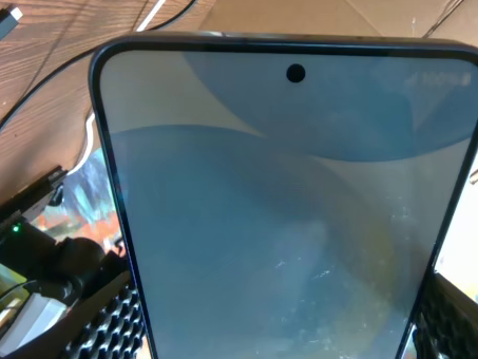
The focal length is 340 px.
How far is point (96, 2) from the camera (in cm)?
33.9
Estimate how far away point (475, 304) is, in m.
0.083
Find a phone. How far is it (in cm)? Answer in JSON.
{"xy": [290, 143], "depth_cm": 6.7}
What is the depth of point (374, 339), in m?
0.095
